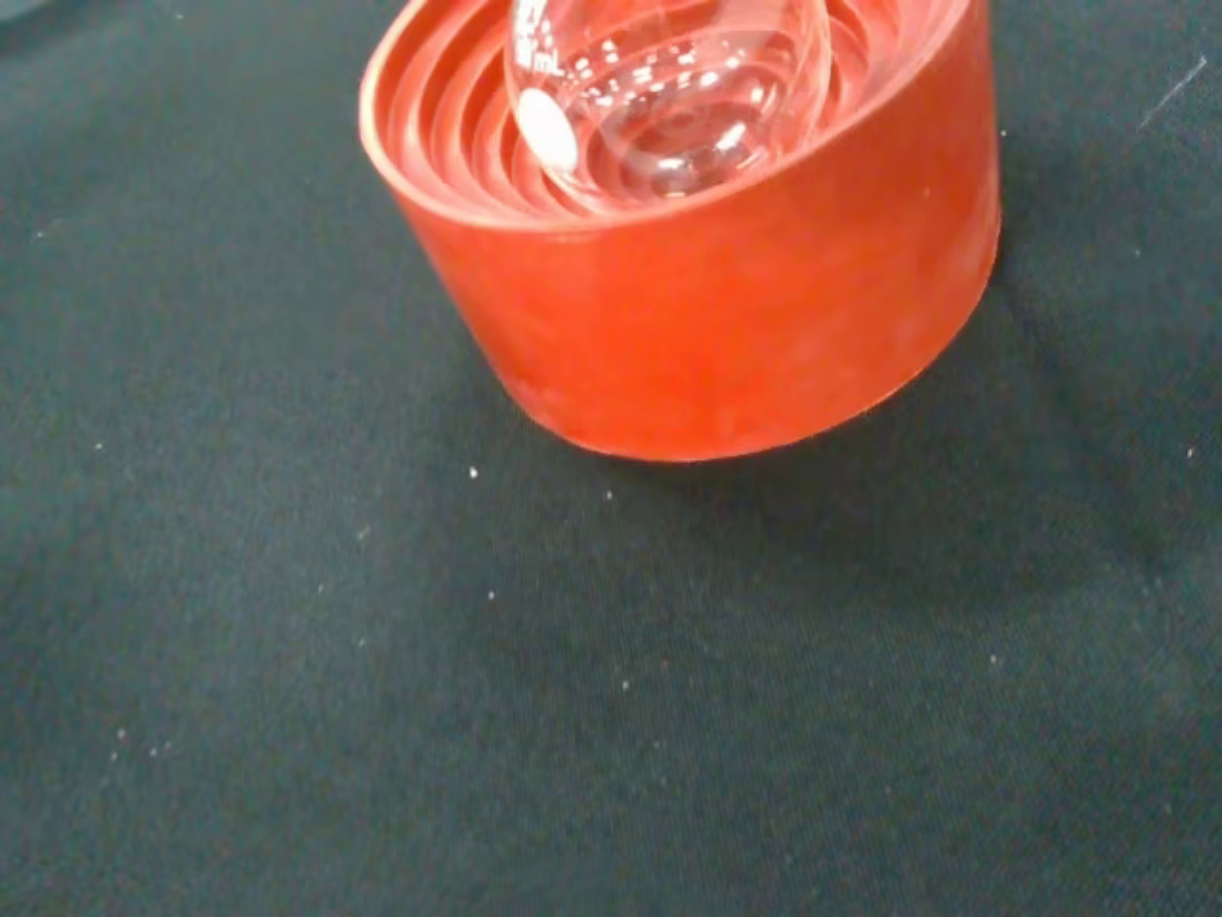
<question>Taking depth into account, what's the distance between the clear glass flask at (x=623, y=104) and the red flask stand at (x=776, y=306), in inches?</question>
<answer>1.5</answer>
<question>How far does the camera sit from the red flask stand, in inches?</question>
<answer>6.2</answer>
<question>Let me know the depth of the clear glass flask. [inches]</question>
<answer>6.7</answer>
